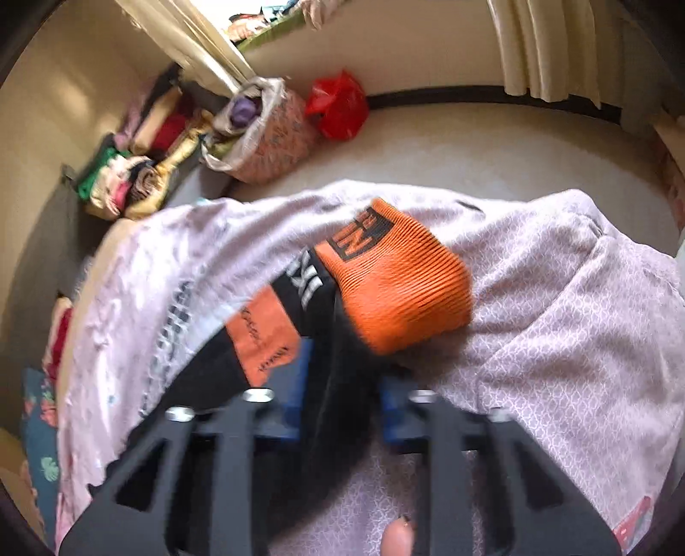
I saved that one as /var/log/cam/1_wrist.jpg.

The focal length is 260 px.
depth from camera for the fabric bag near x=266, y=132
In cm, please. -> 98.3
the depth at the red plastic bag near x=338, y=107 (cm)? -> 99.0
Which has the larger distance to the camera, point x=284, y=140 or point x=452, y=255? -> point x=284, y=140
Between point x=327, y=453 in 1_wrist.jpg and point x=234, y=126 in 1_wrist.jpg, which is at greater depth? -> point x=234, y=126 in 1_wrist.jpg
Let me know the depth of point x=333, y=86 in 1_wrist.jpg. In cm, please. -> 98.8
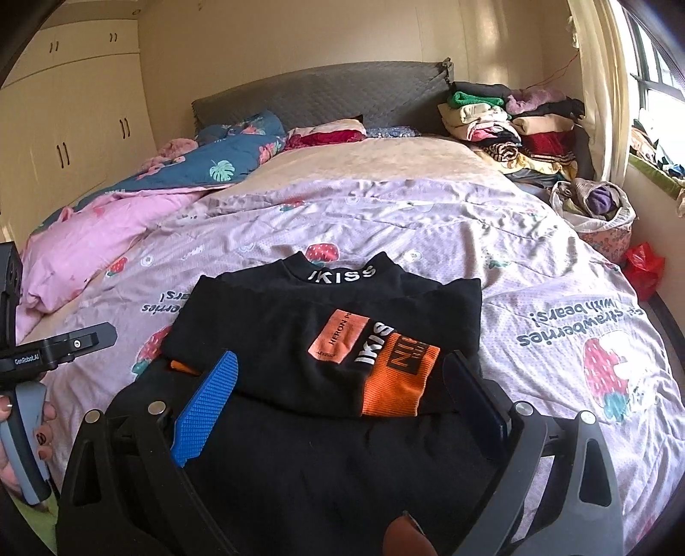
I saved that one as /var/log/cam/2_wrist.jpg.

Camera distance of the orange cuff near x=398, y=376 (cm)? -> 22.1
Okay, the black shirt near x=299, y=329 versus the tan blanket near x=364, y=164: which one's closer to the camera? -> black shirt
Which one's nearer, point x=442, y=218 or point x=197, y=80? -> point x=442, y=218
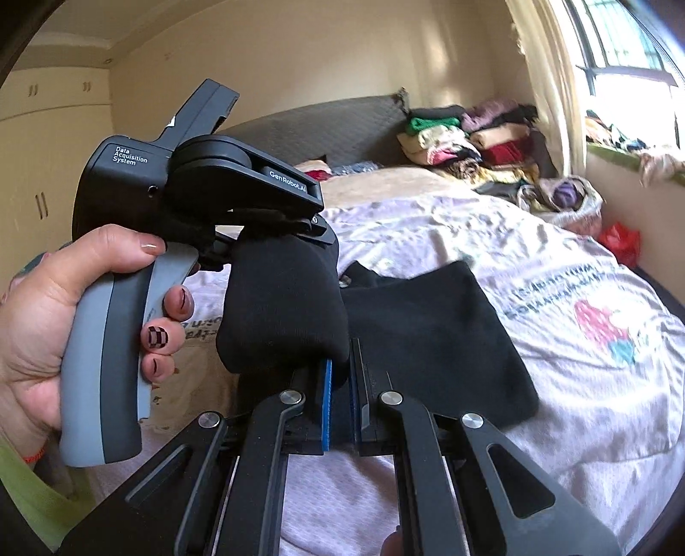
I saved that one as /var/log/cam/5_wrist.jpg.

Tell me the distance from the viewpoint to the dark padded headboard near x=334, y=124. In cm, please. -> 175.2
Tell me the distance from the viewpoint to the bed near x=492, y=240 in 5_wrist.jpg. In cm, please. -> 42.3
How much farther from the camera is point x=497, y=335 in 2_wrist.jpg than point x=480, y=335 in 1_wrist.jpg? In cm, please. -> 16.0
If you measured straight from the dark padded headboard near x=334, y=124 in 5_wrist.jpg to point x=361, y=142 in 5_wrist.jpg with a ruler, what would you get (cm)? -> 25.5
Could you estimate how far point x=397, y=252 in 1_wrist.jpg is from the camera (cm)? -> 10.6
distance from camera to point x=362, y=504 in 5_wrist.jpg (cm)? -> 12.0
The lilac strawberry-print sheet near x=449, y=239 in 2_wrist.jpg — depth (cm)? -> 42.3
